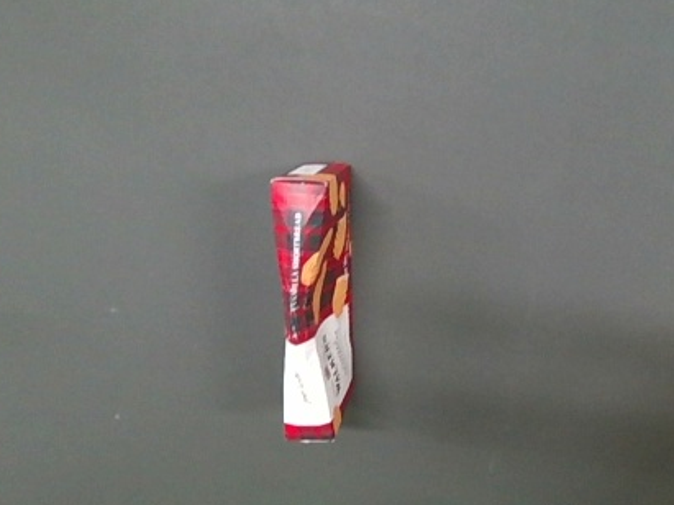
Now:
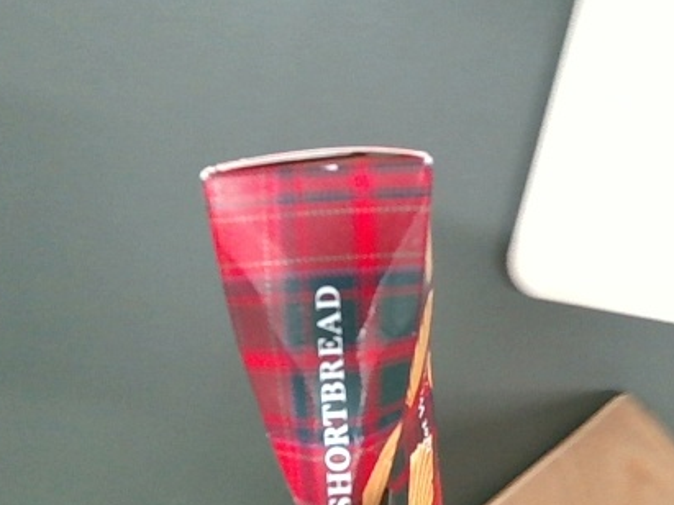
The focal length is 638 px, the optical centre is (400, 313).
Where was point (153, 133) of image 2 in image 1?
[472, 101]
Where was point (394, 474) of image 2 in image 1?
moved
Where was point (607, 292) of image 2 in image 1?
out of view
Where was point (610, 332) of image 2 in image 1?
out of view
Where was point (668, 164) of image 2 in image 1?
out of view
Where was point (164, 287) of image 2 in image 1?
[482, 248]
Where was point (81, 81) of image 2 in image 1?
[407, 63]
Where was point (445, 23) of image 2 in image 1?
out of view
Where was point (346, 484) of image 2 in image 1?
moved
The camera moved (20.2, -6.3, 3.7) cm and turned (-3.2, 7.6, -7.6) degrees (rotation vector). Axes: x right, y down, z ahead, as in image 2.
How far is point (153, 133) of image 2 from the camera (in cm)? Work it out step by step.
Same point in image 1: (472, 101)
Lens distortion: small
Corrected for the turn = (472, 101) rotated by (3.2, -7.6, 7.6) degrees = (418, 69)
Parallax in x = 418 − 153 = 265 px
Pixels from centre = 418 − 400 = 18 px
Depth = (focal length × move right − pixels from centre × move ahead) ÷ parallax = (638 × 20.2 − 18 × 3.7) ÷ 265 = (12887.6 − 66.6) ÷ 265 = 12821 ÷ 265 = 48.4 cm
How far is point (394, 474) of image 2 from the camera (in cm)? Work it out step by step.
Same point in image 1: it moved, so can't triangulate
Estimated depth ≈ 13.1 cm
